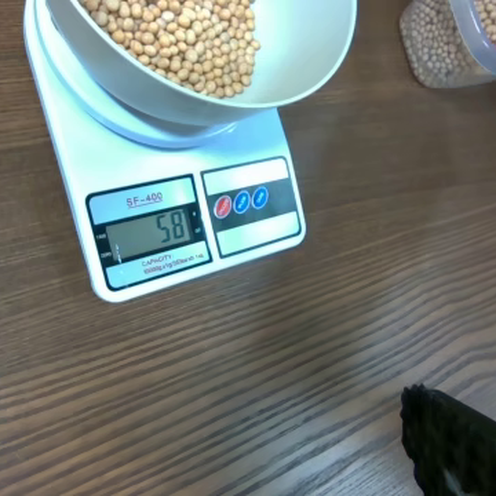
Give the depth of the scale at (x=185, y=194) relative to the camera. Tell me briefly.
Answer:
About 27.0 centimetres from the camera.
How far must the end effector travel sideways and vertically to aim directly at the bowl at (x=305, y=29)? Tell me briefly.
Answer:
Shift it 5.8 centimetres to the right and 7.3 centimetres up.
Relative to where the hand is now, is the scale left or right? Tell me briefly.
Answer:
Hmm, left.
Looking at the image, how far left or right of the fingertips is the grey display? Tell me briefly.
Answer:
Roughly 2.8 centimetres to the left.
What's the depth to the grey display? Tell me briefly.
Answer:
I'd say 26.2 centimetres.
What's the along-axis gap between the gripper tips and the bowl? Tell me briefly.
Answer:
22.1 centimetres in the pointing direction.
